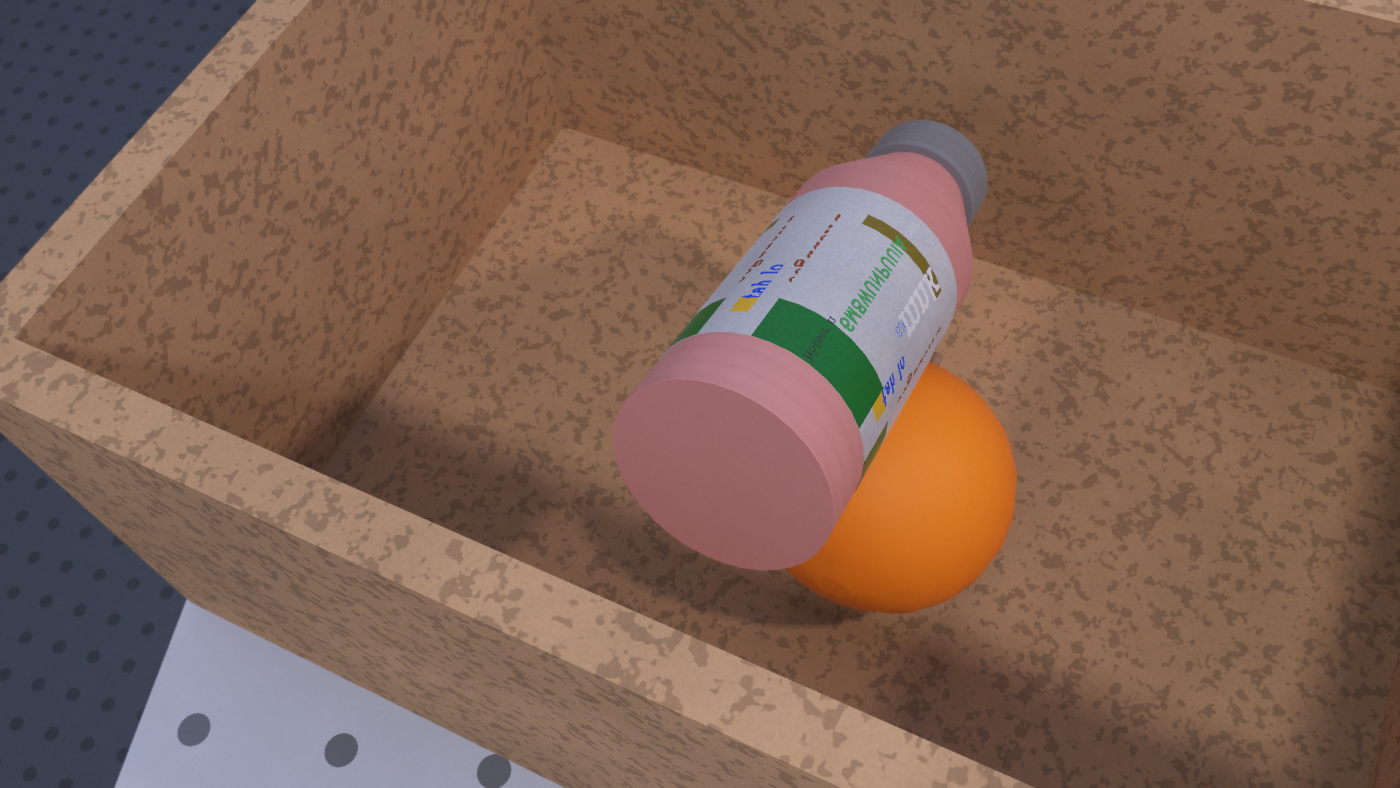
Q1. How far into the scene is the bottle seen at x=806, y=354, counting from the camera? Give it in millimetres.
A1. 229 millimetres

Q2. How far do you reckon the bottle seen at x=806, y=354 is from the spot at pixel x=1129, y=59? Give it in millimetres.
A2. 126 millimetres

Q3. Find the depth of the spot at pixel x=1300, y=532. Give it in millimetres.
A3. 327 millimetres

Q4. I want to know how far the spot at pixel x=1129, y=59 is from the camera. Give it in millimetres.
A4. 296 millimetres

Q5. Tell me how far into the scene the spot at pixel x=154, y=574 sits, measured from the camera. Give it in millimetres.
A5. 1375 millimetres

